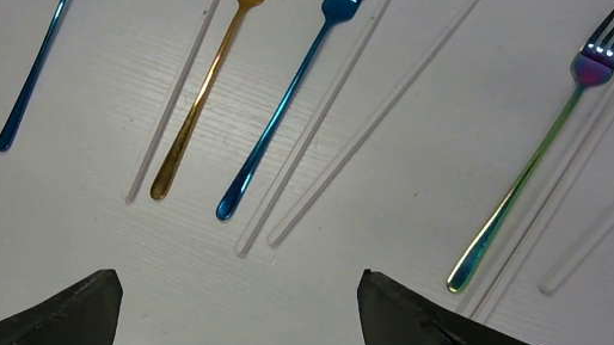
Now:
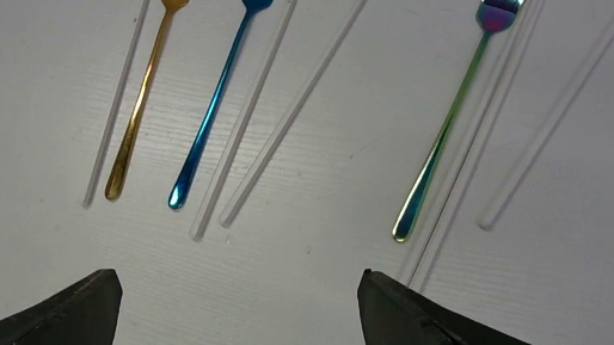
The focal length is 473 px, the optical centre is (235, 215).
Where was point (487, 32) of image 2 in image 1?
[581, 85]
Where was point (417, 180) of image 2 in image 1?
[481, 231]
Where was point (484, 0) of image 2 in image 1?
[582, 51]
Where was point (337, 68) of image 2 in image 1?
[414, 98]
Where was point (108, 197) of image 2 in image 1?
[153, 196]
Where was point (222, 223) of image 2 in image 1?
[270, 243]
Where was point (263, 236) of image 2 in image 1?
[311, 264]
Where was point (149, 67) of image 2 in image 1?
[214, 64]
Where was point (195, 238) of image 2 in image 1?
[239, 253]
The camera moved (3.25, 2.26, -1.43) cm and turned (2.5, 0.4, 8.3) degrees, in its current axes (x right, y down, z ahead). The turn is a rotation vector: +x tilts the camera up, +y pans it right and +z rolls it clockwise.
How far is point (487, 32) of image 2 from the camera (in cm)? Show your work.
Match in image 1: (581, 85)
Lens distortion: small
Corrected for the turn = (581, 85) rotated by (-2.5, -0.4, -8.3) degrees = (551, 60)
Disparity in x = 551 - 487 = 64 px
Pixels from centre = 551 - 235 = 316 px
Depth = (focal length × move right - pixels from centre × move ahead) / disparity = (473 × 3.25 - 316 × (-1.43)) / 64 = (1537.25 - (-451.88)) / 64 = 1989.13 / 64 = 31.1 cm
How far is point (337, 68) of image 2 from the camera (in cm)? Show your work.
Match in image 1: (414, 98)
Lens distortion: small
Corrected for the turn = (414, 98) rotated by (-2.5, -0.4, -8.3) degrees = (391, 96)
Disparity in x = 391 - 337 = 54 px
Pixels from centre = 391 - 235 = 156 px
Depth = (focal length × move right - pixels from centre × move ahead) / disparity = (473 × 3.25 - 156 × (-1.43)) / 54 = (1537.25 - (-223.08)) / 54 = 1760.33 / 54 = 32.6 cm
